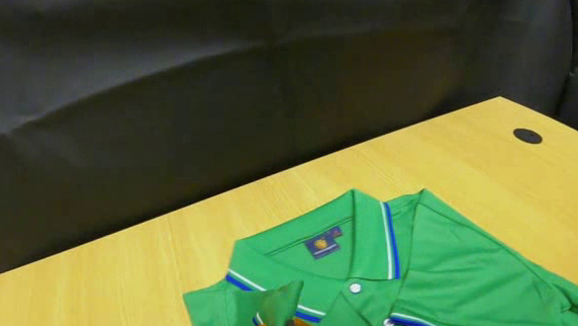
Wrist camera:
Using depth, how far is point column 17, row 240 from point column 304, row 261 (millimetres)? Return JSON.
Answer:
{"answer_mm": 377}
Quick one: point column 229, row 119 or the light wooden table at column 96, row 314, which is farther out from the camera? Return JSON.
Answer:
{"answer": "point column 229, row 119"}
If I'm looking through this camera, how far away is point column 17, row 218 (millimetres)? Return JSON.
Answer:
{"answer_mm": 297}
